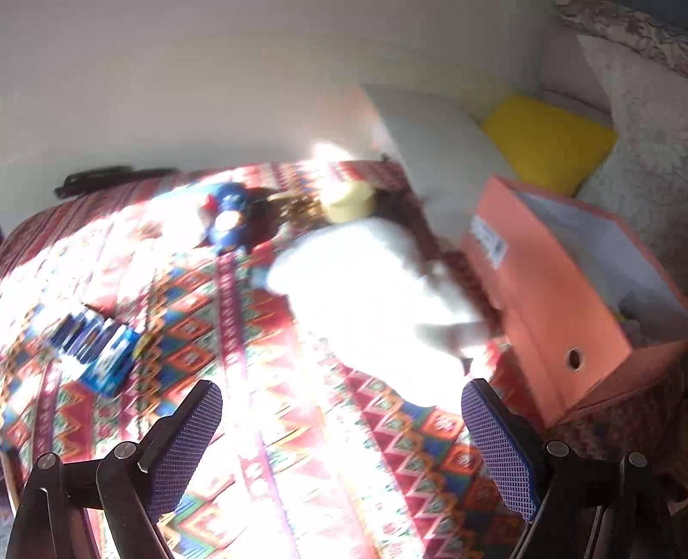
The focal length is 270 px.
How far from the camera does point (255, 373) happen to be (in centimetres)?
21.9

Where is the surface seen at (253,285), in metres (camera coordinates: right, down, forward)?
(-0.099, -0.001, 0.286)

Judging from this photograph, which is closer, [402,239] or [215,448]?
[215,448]

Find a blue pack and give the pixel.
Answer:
(101,348)

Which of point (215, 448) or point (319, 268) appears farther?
point (319, 268)

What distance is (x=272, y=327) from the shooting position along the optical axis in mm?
254

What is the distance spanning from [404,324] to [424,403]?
73 mm

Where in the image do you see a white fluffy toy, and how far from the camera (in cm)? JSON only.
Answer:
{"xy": [366, 297], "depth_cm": 23.3}

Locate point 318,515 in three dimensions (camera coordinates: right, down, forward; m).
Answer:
(-0.017, 0.163, 0.139)

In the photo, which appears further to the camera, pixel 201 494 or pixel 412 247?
pixel 412 247

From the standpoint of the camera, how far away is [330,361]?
0.235 metres

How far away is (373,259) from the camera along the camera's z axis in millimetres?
237

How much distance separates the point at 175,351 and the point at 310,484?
173mm

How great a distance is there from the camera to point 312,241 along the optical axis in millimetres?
266

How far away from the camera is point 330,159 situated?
0.516 metres

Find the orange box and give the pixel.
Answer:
[555,301]

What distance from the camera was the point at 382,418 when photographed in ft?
0.657

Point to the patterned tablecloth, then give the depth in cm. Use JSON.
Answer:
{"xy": [267, 430], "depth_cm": 18.5}

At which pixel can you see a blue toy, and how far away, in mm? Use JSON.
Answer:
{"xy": [230, 215], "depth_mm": 311}

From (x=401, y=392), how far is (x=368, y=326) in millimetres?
65

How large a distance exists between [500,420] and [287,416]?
0.169 m

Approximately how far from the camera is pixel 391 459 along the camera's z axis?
0.175 m
